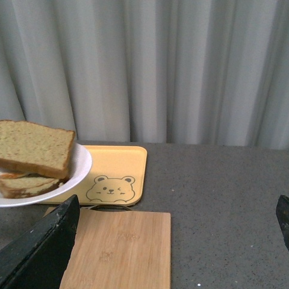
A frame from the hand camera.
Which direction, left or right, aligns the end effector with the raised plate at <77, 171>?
left
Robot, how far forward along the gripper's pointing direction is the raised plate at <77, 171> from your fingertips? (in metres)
0.256m
